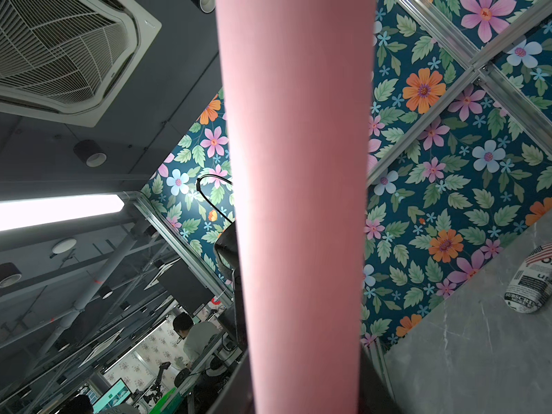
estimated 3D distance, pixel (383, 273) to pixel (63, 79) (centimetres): 218
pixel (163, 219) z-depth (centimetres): 90
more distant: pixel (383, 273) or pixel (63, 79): pixel (63, 79)
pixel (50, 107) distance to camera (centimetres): 174
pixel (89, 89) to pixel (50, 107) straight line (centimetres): 26
